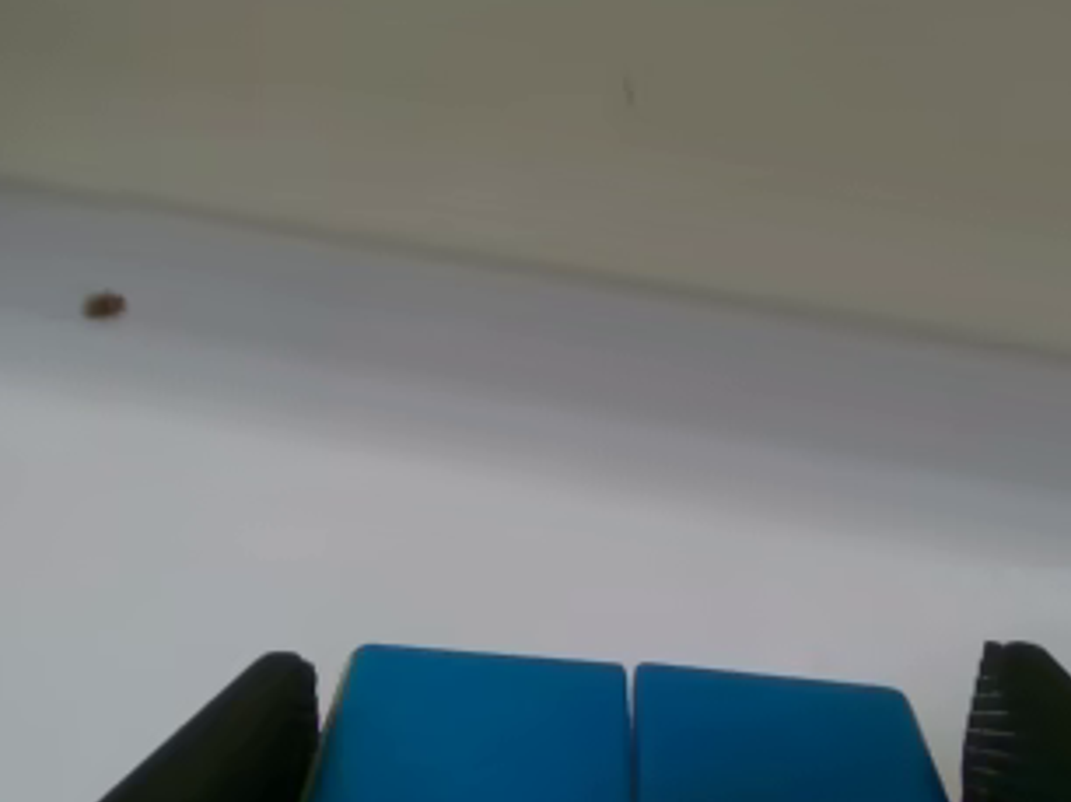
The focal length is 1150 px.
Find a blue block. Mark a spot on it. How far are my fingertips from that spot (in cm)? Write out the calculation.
Where the fingertips would meet: pixel (565, 740), depth: about 9.7 cm
Blue block: pixel (789, 779), depth: about 8.7 cm
Ahead = object depth - fingertip depth = 8.7 - 9.7 = -1.0 cm
Right of the fingertips: about 1.7 cm
Down from the fingertips: about -0.1 cm
Total distance = sqrt(ahead^2 + right^2 + down^2) = sqrt((-1.0)^2 + 1.7^2 + (-0.1)^2) = 2.0 cm
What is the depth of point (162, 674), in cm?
16.3
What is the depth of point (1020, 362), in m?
0.245
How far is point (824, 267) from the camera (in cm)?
23.9
